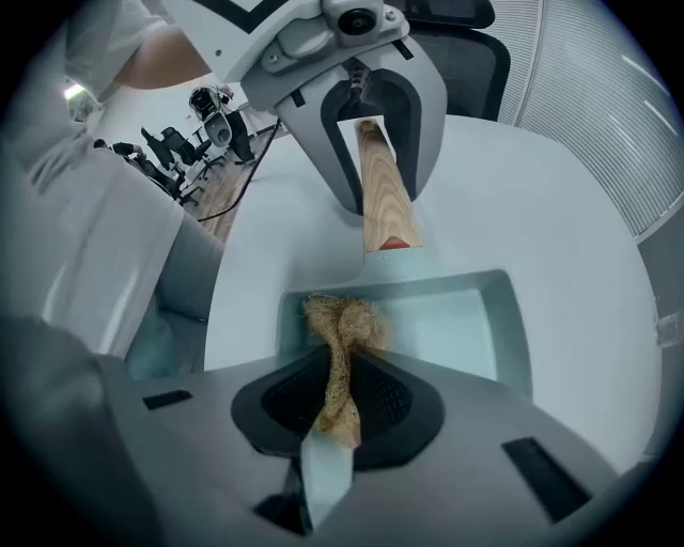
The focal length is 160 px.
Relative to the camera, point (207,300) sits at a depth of 24.1 cm.
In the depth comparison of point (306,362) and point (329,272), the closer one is point (306,362).
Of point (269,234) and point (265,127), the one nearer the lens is point (269,234).
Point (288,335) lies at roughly 10.1 cm from the camera.
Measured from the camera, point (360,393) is 8.5 cm away.
